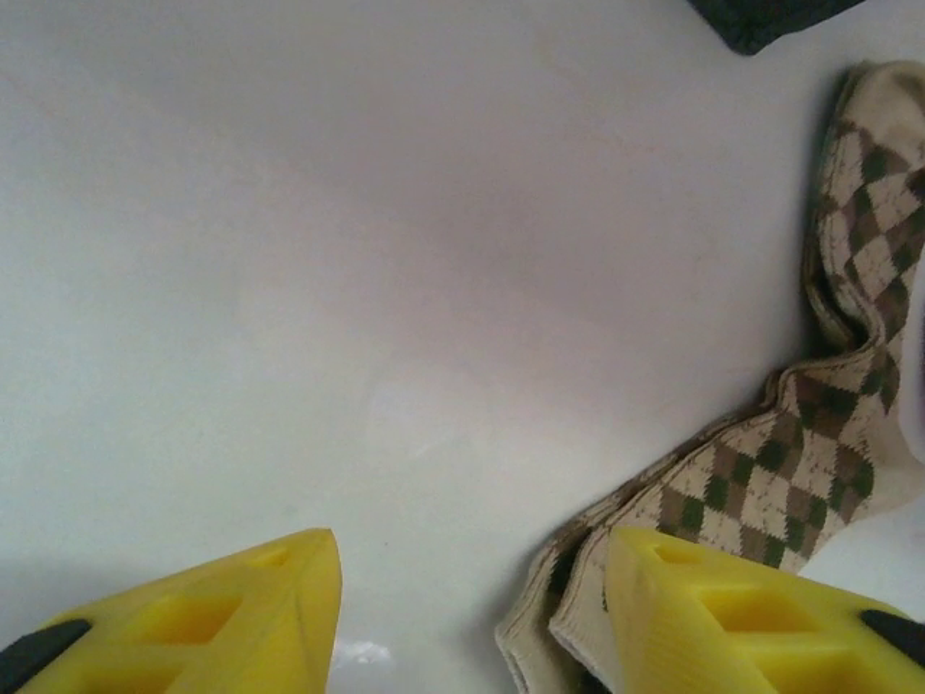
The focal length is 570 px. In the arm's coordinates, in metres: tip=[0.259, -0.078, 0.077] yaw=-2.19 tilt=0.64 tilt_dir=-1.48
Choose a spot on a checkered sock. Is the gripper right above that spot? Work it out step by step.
Checkered sock: pixel (781, 477)
Where the gripper would land: (356, 472)
Gap right in the image ≈ 0.161 m
Gap up in the image ≈ -0.023 m
Image right, in the arm's axes = (cos(yaw), sin(yaw)) = (cos(-2.19), sin(-2.19)) = (-0.580, -0.814)
Image up, in the arm's axes = (-sin(yaw), cos(yaw)) = (0.814, -0.580)
Move = gap right × image right + gap up × image up = 0.161 × (-0.580, -0.814) + (-0.023) × (0.814, -0.580) = (-0.112, -0.118) m
New position = tip + move = (0.259, -0.078) + (-0.112, -0.118) = (0.147, -0.196) m
Distance to move = √((-0.112)² + (-0.118)²) = 0.163 m
Lined up (within 0.02 m)? 0.163 ≥ 0.02, so no
